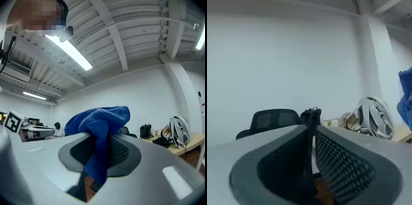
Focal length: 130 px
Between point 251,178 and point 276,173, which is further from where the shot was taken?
Point 276,173
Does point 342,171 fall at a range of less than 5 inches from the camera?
Yes
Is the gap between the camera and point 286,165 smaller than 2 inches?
No
